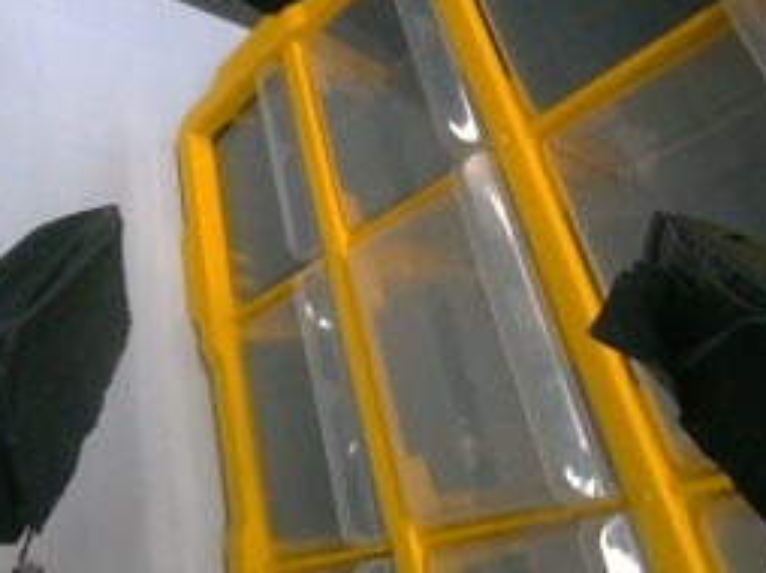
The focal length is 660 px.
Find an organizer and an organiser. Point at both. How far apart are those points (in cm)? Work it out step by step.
Organizer: pixel (595, 49), depth ~ 22.4 cm
Organiser: pixel (499, 453), depth ~ 22.3 cm
Difference in the image plane ~ 14.2 cm
Depth difference = 22.4 - 22.3 = 0.1 cm
Total distance = sqrt(difference in the image plane**2 + depth difference**2) = sqrt(14.2**2 + 0.1**2) = 14.2 cm
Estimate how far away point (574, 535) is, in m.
0.198
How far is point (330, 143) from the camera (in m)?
0.319
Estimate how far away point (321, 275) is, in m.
0.298
